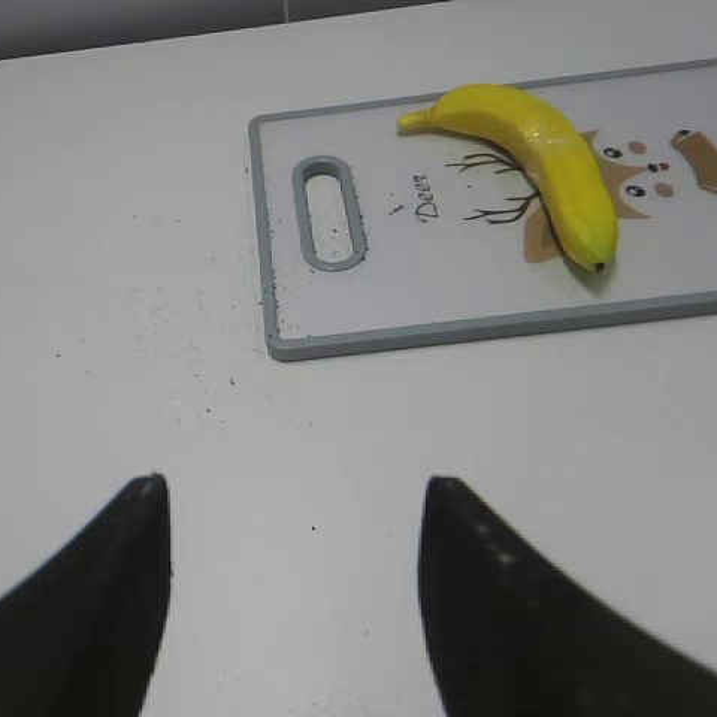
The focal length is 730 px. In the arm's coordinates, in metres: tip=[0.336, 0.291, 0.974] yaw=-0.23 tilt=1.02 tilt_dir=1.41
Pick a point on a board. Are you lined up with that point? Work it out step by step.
Board: at (424, 308)
Where the gripper would land if lowered straight down: below the image
Offset right in the image ≈ 0.058 m
Offset up in the image ≈ 0.228 m
Image right, in the arm's axes = (cos(yaw), sin(yaw)) = (cos(-0.23), sin(-0.23)) = (0.974, -0.228)
Image up, in the arm's axes = (-sin(yaw), cos(yaw)) = (0.228, 0.974)
Move = offset right × image right + offset up × image up = 0.058 × (0.974, -0.228) + 0.228 × (0.228, 0.974) = (0.108, 0.209) m
Target = tip + move = (0.336, 0.291) + (0.108, 0.209) = (0.444, 0.500) m
Distance to move = √(0.108² + 0.209²) = 0.235 m
Lined up (within 0.02 m)? 0.235 ≥ 0.02, so no
